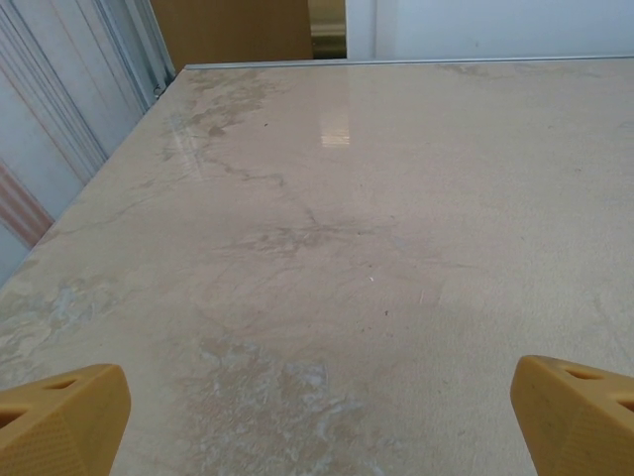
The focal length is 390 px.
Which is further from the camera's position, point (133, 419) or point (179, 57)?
point (179, 57)

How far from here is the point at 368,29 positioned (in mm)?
483

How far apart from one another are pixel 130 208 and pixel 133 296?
88mm

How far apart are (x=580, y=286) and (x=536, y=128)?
0.16m

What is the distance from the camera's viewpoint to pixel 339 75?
0.41m

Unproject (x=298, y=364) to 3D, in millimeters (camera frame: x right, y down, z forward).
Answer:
(-7, 67, 200)

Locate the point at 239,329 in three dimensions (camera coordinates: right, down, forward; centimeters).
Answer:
(-4.1, 5.3, 21.7)

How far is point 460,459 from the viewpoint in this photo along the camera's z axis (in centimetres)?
16.3

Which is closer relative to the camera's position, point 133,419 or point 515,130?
point 133,419

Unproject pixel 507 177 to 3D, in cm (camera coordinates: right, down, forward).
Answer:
(14.2, -4.2, 27.9)

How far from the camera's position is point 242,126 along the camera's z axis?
0.36 metres

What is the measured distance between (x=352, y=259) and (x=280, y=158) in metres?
0.12

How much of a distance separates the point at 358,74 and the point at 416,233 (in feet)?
0.76

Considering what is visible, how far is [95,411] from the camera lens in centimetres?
8.2

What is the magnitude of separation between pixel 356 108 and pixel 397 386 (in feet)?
0.86

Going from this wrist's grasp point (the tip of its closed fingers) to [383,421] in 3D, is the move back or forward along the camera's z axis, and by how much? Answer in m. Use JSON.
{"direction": "forward", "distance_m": 0.083}

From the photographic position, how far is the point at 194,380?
20.0 cm

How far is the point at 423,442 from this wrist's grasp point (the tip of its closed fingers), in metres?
0.11

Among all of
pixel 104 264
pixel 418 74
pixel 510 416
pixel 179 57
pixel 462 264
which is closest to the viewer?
pixel 510 416

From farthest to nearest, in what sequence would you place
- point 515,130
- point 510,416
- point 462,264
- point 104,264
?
point 515,130, point 104,264, point 462,264, point 510,416

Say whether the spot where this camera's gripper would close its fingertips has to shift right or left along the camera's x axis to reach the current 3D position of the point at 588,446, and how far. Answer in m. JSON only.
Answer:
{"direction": "right", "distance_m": 0.049}

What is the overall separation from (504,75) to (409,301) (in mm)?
285

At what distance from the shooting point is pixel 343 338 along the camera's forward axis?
20.7 centimetres

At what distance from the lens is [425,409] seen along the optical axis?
0.587 feet

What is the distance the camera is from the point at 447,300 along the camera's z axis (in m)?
0.22

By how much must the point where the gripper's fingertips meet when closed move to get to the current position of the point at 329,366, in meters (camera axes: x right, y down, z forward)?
(0.008, 0.033, 0.104)

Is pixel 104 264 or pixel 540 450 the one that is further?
pixel 104 264
